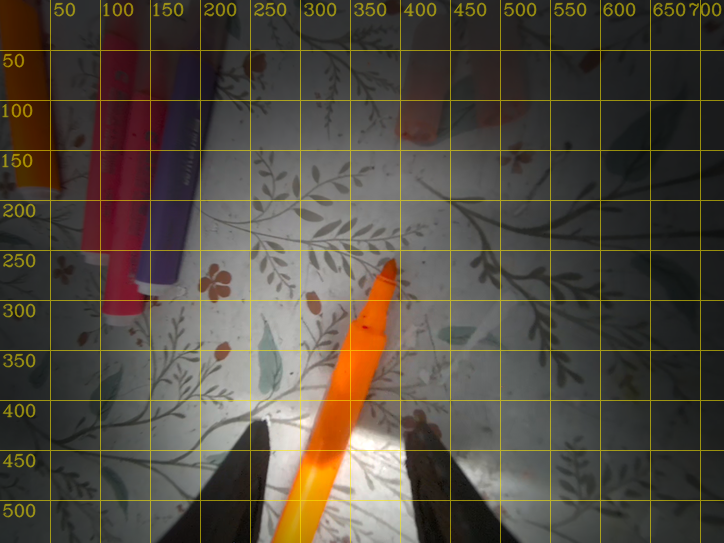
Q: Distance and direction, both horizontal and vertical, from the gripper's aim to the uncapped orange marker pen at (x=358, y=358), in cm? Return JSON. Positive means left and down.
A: {"left_cm": -0.8, "down_cm": -0.9}
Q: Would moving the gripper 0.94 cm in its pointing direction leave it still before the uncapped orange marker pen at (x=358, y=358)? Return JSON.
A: {"answer": true}
